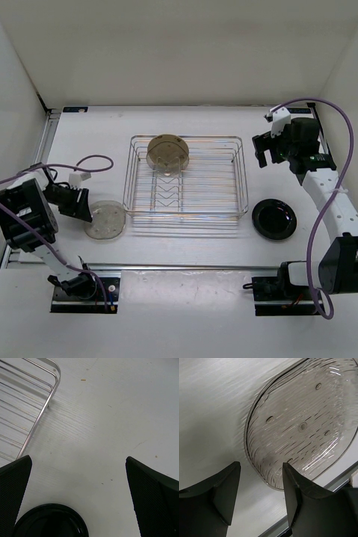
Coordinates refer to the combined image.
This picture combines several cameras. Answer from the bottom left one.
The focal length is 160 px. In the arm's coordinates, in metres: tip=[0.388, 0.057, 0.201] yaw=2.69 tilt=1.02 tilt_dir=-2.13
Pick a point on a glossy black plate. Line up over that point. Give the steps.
Glossy black plate: pixel (52, 523)
Where the gripper would land: (66, 460)
Offset right in the picture ≈ -0.024 m
Offset up in the picture ≈ -0.123 m
Picture right, in the arm's axes = (cos(yaw), sin(yaw)) = (cos(2.69), sin(2.69)) = (-0.900, 0.436)
Picture up, in the arm's axes = (-sin(yaw), cos(yaw)) = (-0.436, -0.900)
Move = offset right × picture right + offset up × picture up = -0.024 × (-0.900, 0.436) + (-0.123) × (-0.436, -0.900) = (0.075, 0.100) m
Goal = tip + move = (0.388, 0.057) + (0.075, 0.100) = (0.463, 0.157) m
Length of the move = √(0.075² + 0.100²) = 0.125 m
Already lined up (within 0.02 m)? 0.125 ≥ 0.02, so no
